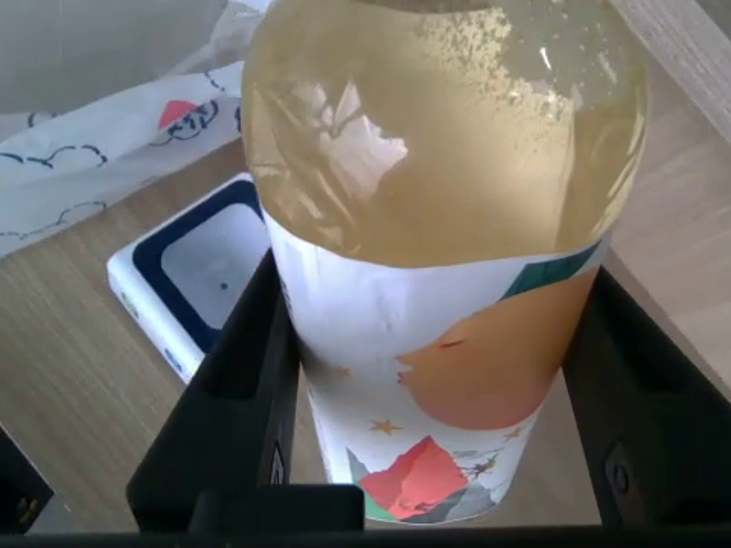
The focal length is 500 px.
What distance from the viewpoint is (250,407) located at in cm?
7.7

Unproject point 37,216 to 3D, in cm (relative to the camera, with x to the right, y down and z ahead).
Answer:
(-20.4, -3.6, 31.5)

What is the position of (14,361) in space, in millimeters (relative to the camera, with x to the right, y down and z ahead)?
(-217, 54, 313)

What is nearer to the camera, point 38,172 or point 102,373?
point 38,172

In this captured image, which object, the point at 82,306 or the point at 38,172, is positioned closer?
the point at 38,172

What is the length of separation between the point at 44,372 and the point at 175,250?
0.115m

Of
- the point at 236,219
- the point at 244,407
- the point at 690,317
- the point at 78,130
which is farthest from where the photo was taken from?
the point at 690,317

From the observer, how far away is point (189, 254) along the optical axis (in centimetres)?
30.8

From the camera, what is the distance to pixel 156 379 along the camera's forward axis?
0.333m

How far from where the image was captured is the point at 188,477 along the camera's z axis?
0.220 ft

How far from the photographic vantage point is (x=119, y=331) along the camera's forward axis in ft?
1.103

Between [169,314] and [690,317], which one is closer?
[169,314]

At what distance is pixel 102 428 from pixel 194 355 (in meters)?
0.084

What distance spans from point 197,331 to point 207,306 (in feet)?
0.052

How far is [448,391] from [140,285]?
0.838 feet

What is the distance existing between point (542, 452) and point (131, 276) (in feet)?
1.083

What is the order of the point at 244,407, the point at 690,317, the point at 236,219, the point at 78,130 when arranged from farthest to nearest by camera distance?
the point at 690,317, the point at 236,219, the point at 78,130, the point at 244,407

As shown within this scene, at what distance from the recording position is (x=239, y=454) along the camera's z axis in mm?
70

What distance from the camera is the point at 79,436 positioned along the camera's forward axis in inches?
12.21

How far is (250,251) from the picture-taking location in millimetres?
315

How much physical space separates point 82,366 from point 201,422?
296 mm

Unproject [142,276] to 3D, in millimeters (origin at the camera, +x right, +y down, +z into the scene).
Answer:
(-131, 1, 297)

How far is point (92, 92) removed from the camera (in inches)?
13.89
